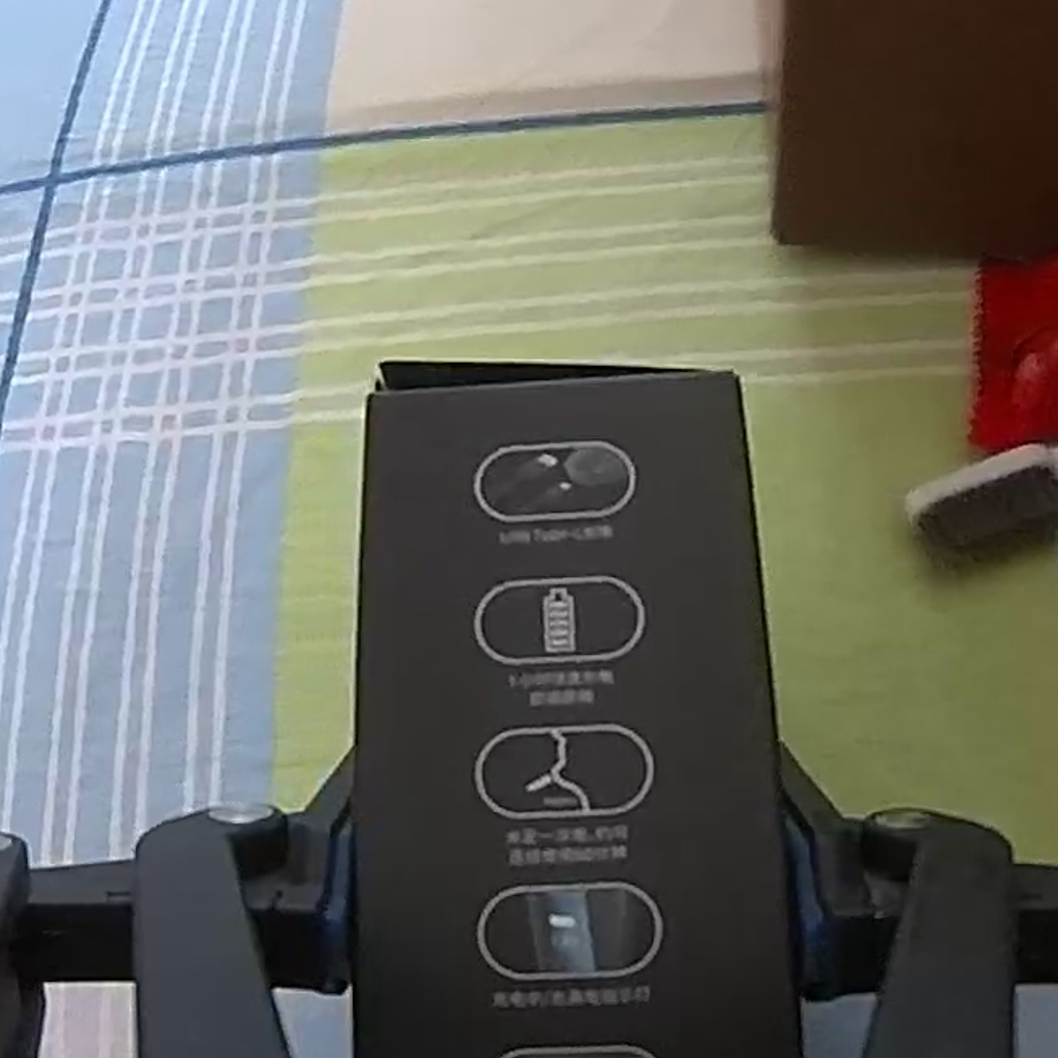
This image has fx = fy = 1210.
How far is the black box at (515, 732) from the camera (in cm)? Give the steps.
Physical size ≈ 4.1 cm
Opposite edges: (356, 732), (774, 732)
Size in pixels = 774 − 356 = 418 px
Depth = focal length × physical size ÷ size in pixels = 1210 × 4.1 ÷ 418 = 11.9 cm
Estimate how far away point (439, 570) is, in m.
0.124
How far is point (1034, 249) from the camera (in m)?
0.236
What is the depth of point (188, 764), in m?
0.209
